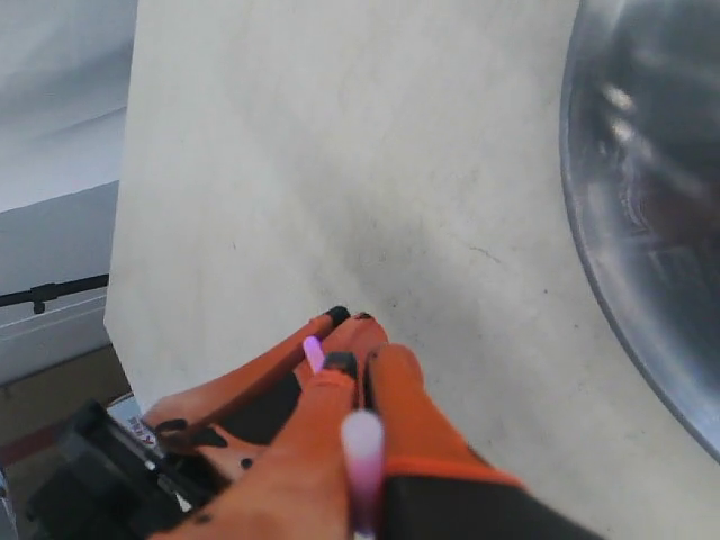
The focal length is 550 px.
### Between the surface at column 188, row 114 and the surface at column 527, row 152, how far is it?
13.3 inches

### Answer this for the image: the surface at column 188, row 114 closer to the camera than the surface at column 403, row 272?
Nope

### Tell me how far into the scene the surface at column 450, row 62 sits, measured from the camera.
10.2 inches

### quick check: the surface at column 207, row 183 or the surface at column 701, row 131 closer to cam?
The surface at column 701, row 131

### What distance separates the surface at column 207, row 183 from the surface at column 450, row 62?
11.3 inches

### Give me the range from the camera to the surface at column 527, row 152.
9.4 inches

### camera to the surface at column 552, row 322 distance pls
9.7 inches

